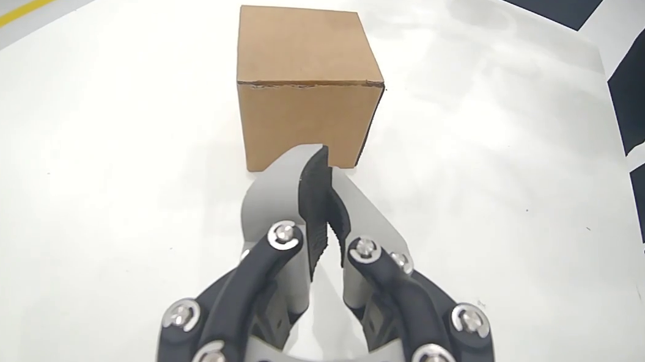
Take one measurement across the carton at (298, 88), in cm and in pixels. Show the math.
True size ≈ 8.1 cm
Edge pixels: (237, 88), (384, 88)
Apparent size = 384 − 237 = 147 px
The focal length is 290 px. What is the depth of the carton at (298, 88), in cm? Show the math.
Depth = focal length × true size ÷ apparent size = 290 × 8.1 ÷ 147 = 16.0 cm
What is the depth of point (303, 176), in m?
0.101
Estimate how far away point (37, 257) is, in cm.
16.4
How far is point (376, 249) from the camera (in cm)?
8.4
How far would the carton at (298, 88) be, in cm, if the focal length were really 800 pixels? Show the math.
Depth = focal length × true size ÷ apparent size = 800 × 8.1 ÷ 147 = 44.1 cm
